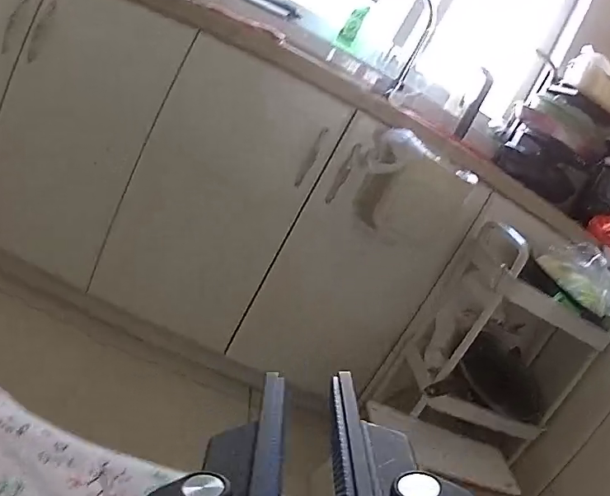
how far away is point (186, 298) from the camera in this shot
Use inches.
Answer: About 47.0 inches.
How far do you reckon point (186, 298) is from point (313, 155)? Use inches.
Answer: About 17.8 inches.
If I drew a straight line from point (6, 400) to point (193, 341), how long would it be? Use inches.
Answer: About 35.1 inches.
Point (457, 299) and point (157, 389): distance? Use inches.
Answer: About 28.6 inches.
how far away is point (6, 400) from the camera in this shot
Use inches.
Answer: About 13.9 inches.
